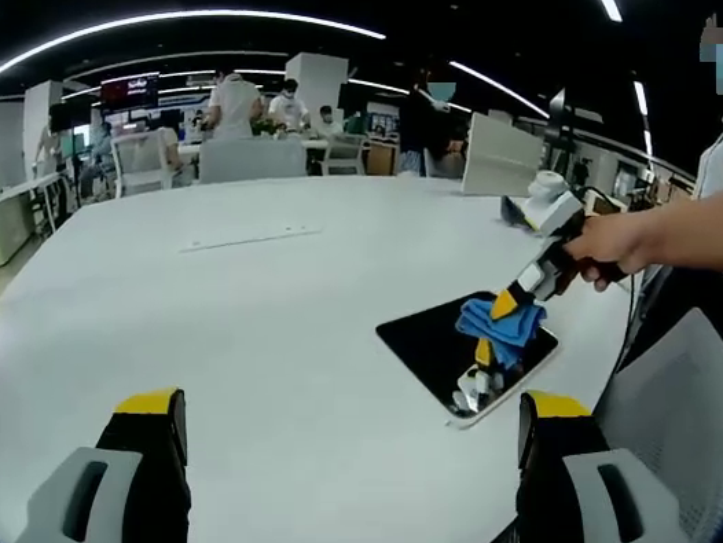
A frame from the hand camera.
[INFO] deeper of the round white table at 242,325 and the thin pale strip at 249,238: The thin pale strip
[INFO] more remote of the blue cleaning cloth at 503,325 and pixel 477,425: The blue cleaning cloth at 503,325
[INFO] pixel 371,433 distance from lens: 23cm
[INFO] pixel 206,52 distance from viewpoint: 347cm
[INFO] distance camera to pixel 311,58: 395cm
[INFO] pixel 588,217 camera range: 27cm
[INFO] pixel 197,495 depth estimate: 15cm
